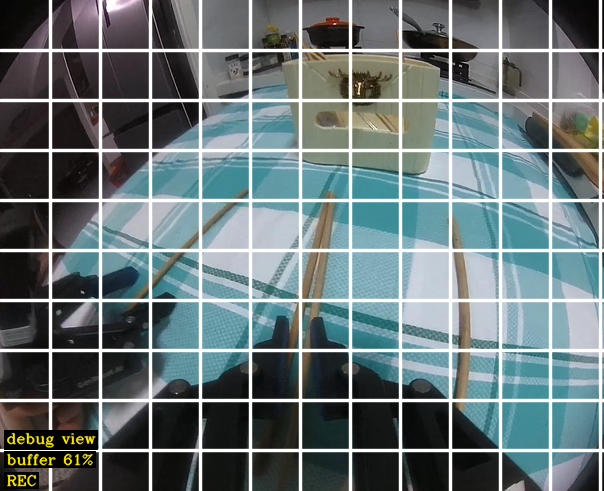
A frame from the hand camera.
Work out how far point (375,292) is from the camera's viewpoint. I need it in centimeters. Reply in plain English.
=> Around 15 cm.
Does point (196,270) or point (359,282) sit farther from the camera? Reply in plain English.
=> Looks like point (196,270).
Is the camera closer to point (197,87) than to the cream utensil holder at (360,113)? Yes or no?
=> no
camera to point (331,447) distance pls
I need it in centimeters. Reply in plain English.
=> 10 cm from the camera.
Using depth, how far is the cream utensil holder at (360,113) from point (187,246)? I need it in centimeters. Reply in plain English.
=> Roughly 21 cm in a straight line.
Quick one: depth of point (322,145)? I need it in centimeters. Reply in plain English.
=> Estimated at 23 cm.
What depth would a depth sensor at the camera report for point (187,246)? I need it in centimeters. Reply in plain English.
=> 20 cm, roughly.
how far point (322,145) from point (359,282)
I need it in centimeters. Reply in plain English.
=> The distance is about 16 cm.
